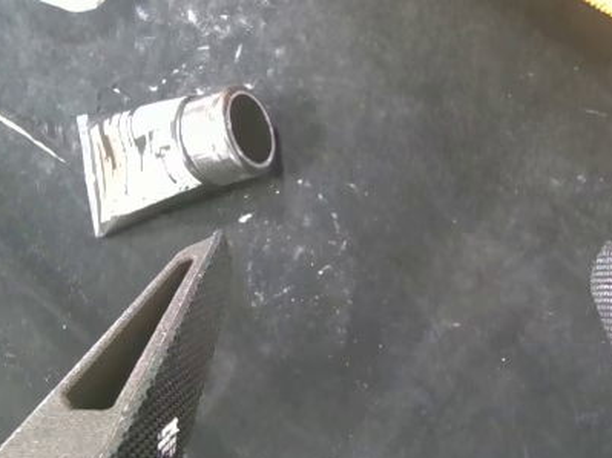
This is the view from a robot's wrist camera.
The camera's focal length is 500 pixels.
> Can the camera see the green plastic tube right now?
No.
> Let's figure out how wide the tube is. Reply in plain English.
Probably around 2.0 in.
